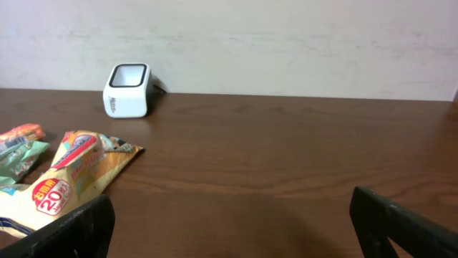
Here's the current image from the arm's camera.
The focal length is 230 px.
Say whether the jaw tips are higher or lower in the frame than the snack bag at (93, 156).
In the frame, the jaw tips appear lower than the snack bag at (93, 156).
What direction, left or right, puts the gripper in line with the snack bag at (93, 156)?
From what I can see, left.
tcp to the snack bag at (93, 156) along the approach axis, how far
Looks like 19.1 cm.
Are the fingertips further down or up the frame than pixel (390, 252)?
In the frame, the fingertips appear further up.
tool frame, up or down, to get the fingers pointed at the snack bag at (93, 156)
It's down in the gripper's frame.
